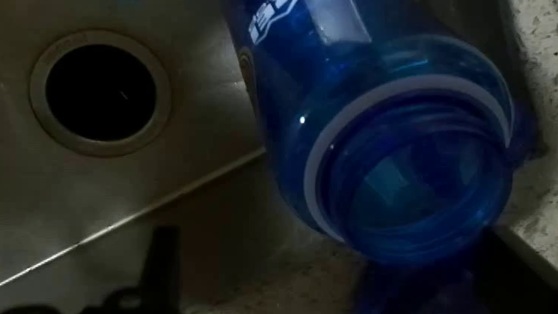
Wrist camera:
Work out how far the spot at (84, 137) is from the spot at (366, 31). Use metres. The real-world distance between the spot at (84, 137) and the spot at (366, 31) is approximately 0.325 m.
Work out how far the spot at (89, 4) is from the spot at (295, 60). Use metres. The real-world distance between the spot at (89, 4) and the spot at (295, 60) is approximately 0.254 m.
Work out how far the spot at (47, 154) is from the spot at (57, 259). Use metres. The real-world distance between the spot at (47, 154) and the spot at (57, 259) is approximately 0.114 m.
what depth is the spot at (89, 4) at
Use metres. The estimated depth of the spot at (89, 4) from the camera is 0.407 m.
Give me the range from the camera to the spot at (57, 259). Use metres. The range from the camera to the spot at (57, 259) is 0.512 m.
